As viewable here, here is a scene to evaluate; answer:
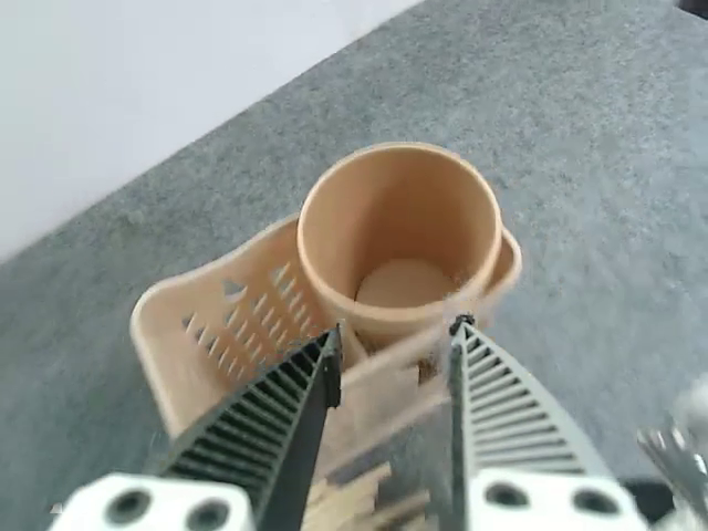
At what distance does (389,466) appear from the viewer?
1.006 ft

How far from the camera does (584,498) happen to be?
7.5cm

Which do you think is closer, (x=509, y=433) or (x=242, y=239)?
(x=509, y=433)

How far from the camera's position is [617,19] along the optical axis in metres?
0.496

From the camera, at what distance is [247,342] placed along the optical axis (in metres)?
0.266

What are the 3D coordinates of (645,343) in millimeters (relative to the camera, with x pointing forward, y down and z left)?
(330, 53, -192)

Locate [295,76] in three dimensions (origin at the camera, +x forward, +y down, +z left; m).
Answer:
(0.496, -0.185, 0.057)

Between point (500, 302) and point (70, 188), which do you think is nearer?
point (500, 302)

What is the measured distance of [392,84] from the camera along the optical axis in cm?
47.7

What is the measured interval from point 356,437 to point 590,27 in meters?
0.455

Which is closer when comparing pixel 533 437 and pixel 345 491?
pixel 533 437

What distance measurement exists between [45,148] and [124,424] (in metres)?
0.217

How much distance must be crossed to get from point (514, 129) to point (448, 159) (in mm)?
275

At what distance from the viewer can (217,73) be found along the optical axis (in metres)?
0.437

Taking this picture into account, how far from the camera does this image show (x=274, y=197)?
0.420 metres

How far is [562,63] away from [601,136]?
95 millimetres

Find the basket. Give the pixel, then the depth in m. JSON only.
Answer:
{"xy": [209, 321], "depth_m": 0.234}

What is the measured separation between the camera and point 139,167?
17.61 inches
